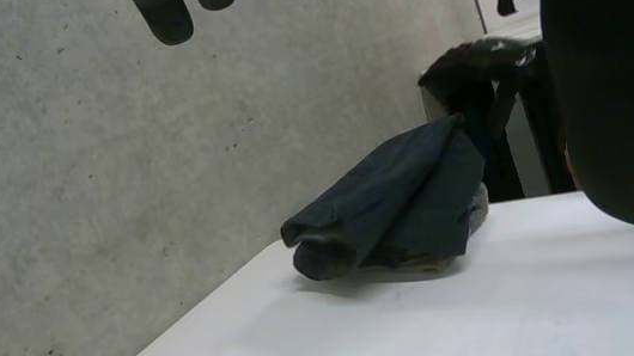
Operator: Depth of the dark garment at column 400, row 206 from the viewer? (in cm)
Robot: 54.9 cm
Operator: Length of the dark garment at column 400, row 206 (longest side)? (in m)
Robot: 0.265 m
